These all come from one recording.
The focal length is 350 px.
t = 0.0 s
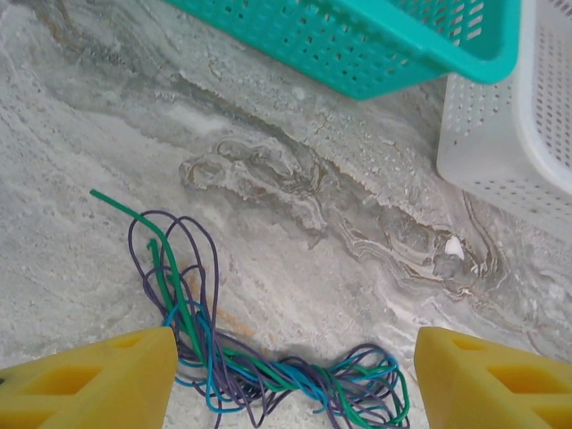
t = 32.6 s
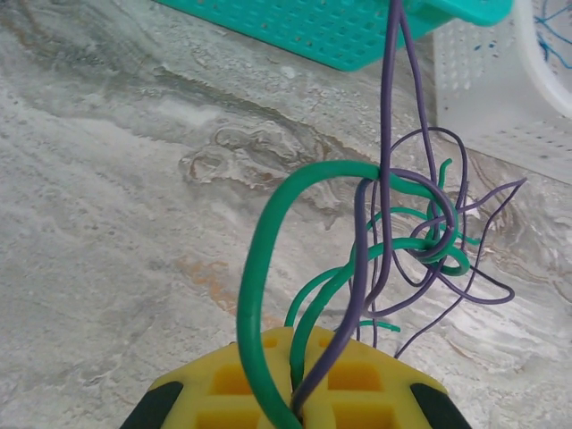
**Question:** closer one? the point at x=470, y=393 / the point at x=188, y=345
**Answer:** the point at x=188, y=345

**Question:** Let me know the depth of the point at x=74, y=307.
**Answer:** 165 mm

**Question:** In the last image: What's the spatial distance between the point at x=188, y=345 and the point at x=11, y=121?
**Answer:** 145 mm

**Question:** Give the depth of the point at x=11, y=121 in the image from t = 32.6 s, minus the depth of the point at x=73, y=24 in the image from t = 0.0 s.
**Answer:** -32 mm

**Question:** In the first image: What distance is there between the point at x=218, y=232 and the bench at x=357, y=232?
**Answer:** 102 mm

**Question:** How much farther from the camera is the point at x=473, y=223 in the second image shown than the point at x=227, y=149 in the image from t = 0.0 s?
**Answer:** 51 mm

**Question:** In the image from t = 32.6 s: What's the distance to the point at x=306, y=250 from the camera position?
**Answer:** 219 mm

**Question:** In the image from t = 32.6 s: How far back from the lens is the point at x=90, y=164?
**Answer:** 184 mm

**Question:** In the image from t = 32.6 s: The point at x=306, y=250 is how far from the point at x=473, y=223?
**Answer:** 153 mm

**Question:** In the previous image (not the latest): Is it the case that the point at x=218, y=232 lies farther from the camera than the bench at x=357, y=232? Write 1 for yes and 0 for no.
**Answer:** 0

